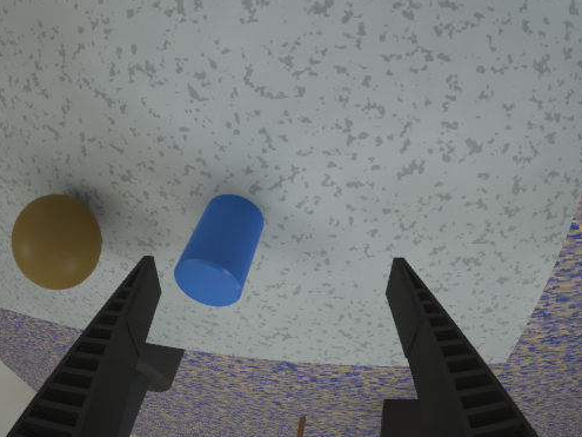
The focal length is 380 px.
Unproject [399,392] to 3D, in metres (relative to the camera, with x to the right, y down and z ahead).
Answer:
(0.649, 1.042, 2.076)

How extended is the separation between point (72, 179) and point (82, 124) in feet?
0.167

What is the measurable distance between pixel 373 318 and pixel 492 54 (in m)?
0.198

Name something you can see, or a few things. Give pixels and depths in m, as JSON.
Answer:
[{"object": "ball", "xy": [57, 242], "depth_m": 0.204}, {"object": "cylinder", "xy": [220, 251], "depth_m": 0.186}]

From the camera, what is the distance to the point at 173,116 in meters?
0.192

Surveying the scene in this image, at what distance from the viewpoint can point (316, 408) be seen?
2.389 metres

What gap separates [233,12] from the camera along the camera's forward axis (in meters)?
0.152

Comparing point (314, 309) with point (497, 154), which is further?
point (314, 309)

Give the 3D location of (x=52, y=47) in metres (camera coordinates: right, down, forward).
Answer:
(-0.135, -0.096, 0.173)

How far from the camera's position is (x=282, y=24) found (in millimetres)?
153

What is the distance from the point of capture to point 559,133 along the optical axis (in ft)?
0.521

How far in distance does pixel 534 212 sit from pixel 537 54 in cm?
9.3

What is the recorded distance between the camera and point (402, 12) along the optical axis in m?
0.141

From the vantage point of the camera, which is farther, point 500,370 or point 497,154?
point 500,370

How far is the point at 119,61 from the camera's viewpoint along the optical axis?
0.175 metres

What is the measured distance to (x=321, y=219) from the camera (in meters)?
0.221

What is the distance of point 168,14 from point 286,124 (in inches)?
3.11
